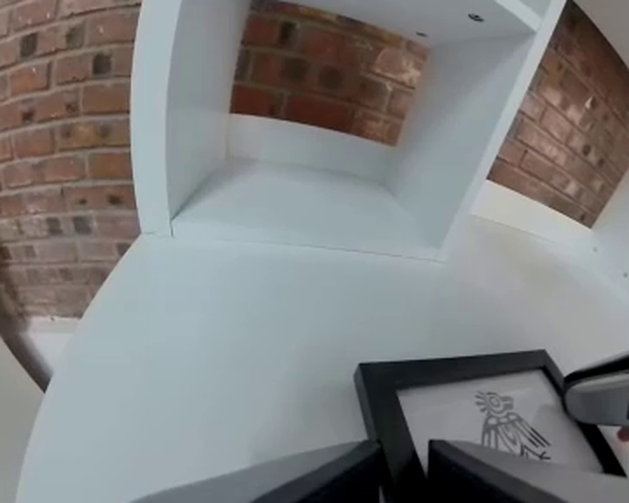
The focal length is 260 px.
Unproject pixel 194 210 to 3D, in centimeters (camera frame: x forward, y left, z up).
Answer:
(25.5, 11.1, 4.0)

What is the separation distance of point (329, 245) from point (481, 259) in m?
0.208

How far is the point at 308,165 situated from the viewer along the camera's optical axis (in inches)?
17.34

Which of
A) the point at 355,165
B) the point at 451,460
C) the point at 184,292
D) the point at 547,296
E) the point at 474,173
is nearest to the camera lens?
the point at 451,460

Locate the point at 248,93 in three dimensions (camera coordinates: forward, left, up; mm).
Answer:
(450, 121, 267)

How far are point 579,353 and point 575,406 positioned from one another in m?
0.137

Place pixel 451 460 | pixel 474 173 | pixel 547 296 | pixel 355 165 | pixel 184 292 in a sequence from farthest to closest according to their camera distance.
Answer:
1. pixel 355 165
2. pixel 547 296
3. pixel 474 173
4. pixel 184 292
5. pixel 451 460

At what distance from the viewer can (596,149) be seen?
0.492m

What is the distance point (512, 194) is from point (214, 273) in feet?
1.945

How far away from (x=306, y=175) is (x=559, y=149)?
665 mm

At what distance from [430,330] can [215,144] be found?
336 mm

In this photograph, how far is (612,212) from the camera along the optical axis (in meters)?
0.475

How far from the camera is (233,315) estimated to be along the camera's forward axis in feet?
0.543

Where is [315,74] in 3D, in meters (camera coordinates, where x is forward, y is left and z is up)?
(0.441, 0.014, 0.304)

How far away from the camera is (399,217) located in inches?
12.85

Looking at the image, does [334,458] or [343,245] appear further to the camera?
[343,245]

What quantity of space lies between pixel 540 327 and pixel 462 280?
9.9 centimetres

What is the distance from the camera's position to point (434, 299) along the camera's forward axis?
0.678 feet

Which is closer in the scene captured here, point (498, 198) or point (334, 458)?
point (334, 458)

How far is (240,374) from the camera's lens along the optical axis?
0.130 meters

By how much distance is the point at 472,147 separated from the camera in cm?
22.6

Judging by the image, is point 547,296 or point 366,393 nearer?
point 366,393

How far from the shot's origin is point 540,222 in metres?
0.515
